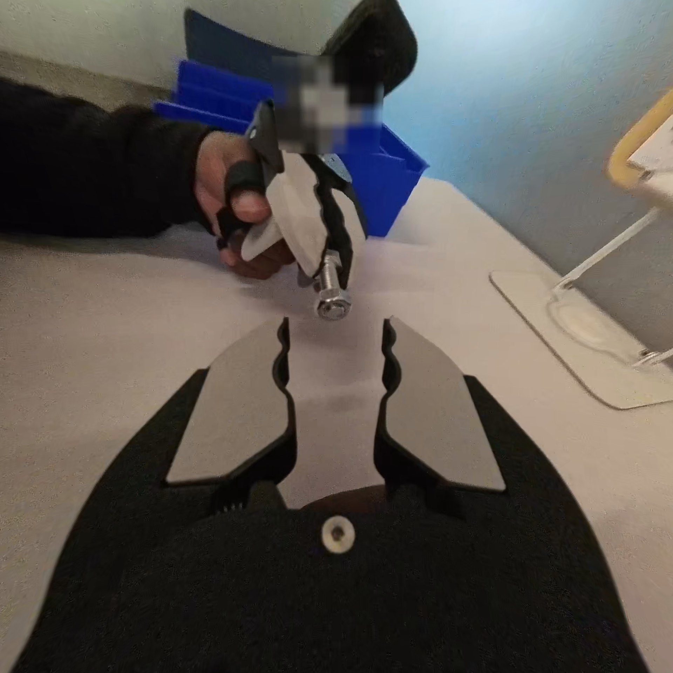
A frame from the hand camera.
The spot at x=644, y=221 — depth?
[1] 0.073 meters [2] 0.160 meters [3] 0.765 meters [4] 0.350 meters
4
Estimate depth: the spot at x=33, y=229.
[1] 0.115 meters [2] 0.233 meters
2
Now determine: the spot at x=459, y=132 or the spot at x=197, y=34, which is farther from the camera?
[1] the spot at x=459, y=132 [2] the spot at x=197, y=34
2
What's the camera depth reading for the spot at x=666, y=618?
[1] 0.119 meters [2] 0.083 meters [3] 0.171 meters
3
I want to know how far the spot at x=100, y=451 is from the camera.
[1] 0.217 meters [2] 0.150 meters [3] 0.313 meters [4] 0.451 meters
2
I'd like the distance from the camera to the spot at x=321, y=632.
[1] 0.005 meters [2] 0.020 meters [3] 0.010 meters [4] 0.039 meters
4
